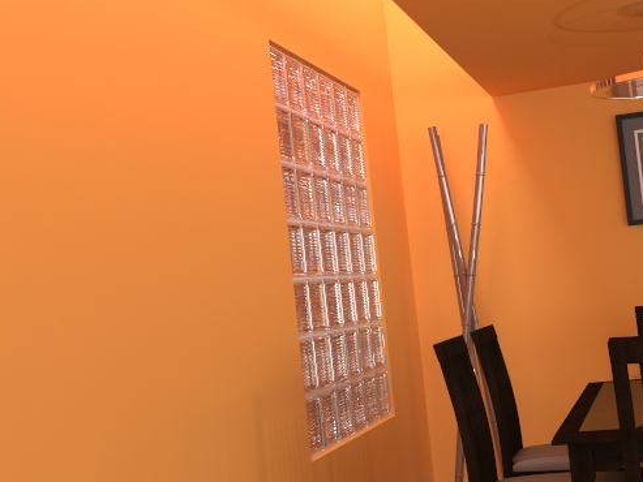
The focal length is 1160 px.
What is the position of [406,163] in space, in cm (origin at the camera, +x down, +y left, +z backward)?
(-33, -37, -500)

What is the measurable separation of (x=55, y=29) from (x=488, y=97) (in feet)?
9.84

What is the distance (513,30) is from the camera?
364 cm

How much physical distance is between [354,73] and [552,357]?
1.46 m

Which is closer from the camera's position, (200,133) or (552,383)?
(200,133)

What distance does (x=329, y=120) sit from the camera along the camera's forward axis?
13.1ft

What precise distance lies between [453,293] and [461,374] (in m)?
1.90

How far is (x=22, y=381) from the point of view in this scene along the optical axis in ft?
6.28

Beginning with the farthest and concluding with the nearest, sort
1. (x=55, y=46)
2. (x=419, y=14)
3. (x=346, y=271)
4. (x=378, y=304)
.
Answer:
(x=378, y=304)
(x=346, y=271)
(x=419, y=14)
(x=55, y=46)

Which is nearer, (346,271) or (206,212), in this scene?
(206,212)

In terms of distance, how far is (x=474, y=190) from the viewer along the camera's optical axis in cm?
491

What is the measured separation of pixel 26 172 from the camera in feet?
6.57

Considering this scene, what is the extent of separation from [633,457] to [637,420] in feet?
1.49

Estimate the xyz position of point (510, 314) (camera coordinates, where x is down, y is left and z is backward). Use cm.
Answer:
(31, -79, -486)

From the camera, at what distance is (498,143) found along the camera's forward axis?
16.0 feet

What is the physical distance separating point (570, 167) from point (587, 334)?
2.27 feet

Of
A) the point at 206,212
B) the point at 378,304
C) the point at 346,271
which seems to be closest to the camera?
the point at 206,212

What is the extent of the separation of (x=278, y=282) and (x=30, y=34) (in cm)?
133

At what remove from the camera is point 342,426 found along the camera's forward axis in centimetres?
374

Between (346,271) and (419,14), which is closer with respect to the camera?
(419,14)

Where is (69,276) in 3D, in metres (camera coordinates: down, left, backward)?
(0.07, 0.46, -2.11)

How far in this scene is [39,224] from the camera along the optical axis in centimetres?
203

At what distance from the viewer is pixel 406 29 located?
501 centimetres
